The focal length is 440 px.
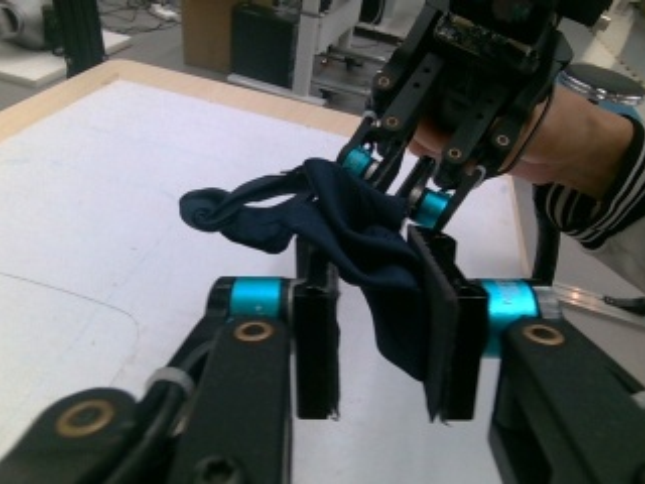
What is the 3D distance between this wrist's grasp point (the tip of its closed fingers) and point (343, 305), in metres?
0.217

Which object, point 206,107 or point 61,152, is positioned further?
point 206,107

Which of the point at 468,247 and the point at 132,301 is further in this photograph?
the point at 468,247

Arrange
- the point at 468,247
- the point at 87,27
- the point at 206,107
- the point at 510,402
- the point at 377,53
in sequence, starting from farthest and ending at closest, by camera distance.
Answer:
the point at 377,53, the point at 87,27, the point at 206,107, the point at 468,247, the point at 510,402

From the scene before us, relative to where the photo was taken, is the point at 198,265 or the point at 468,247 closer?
the point at 198,265

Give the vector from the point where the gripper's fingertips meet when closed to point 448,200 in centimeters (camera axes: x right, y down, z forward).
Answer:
(3.8, -2.3, 6.1)

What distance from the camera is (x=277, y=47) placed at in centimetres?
204.2

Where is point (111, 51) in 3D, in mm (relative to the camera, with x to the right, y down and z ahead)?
(-1075, -973, 2222)

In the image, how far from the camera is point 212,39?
83.66 inches

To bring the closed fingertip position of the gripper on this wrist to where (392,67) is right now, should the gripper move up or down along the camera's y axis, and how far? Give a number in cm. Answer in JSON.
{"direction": "up", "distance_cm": 8.5}

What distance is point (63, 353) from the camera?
10.26 inches

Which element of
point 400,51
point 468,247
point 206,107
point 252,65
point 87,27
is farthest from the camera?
point 252,65

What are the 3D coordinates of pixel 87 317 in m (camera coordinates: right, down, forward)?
(-0.151, 0.049, 0.282)

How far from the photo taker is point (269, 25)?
6.528 ft

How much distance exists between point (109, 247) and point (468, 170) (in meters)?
0.270

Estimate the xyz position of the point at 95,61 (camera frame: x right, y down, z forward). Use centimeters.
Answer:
(-65.0, -51.7, 124.8)

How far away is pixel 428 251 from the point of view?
3.64 inches

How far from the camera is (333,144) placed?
52.1cm

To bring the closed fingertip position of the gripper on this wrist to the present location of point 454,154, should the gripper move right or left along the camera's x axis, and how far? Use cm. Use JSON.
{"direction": "right", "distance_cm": 4.2}

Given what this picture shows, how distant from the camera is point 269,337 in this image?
0.069 meters

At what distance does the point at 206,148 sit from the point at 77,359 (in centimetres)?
26.5

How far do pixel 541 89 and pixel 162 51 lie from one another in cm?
252.9

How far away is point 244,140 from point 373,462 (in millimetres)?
360

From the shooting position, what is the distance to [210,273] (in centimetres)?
32.8

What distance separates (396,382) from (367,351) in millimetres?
28

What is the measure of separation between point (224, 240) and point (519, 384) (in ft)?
1.027

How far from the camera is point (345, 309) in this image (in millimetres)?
324
